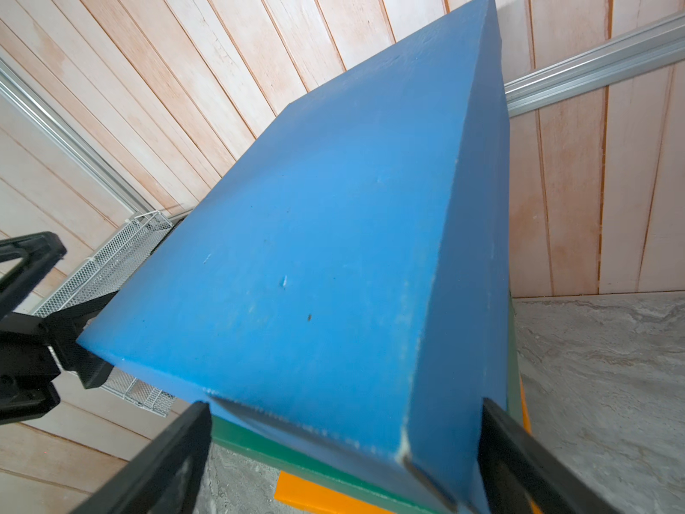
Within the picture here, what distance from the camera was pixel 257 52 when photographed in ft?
1.412

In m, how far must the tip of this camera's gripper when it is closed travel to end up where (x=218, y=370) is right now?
0.045

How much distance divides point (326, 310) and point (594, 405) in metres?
0.517

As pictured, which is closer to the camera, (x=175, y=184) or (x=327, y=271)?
(x=327, y=271)

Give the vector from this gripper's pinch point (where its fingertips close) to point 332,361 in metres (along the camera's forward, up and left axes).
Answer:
(-0.020, 0.024, 0.004)

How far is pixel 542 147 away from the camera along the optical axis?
0.395 m

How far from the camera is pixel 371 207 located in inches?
4.45

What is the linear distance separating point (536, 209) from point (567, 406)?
11.00 inches

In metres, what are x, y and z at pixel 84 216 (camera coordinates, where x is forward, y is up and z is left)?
(0.665, 0.088, 0.595)

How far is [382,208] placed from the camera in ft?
0.358

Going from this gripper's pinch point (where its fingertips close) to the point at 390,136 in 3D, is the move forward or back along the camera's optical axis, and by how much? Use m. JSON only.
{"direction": "forward", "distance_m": 0.053}

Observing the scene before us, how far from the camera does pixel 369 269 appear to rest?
91 mm

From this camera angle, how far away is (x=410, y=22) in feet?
1.154

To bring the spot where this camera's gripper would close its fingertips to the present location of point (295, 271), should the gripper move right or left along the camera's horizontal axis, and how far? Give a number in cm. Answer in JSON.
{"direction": "left", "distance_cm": 1.9}

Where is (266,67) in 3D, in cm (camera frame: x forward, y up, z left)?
(44.2, 27.3, 11.8)

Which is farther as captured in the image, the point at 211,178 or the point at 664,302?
the point at 211,178

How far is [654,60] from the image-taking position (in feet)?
0.880

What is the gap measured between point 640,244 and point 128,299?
2.124ft

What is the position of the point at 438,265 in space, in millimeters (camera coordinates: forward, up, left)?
(79, -2, -26)

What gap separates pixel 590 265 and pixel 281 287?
1.918ft

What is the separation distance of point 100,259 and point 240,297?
0.741 m

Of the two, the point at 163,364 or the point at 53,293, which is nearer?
the point at 163,364

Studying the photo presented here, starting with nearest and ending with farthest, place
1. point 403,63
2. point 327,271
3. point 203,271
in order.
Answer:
point 327,271
point 203,271
point 403,63

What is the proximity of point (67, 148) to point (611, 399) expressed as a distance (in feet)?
3.602

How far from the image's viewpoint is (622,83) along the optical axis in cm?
32.2

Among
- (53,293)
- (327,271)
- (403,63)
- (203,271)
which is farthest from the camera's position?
(53,293)

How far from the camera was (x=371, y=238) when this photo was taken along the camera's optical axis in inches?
3.97
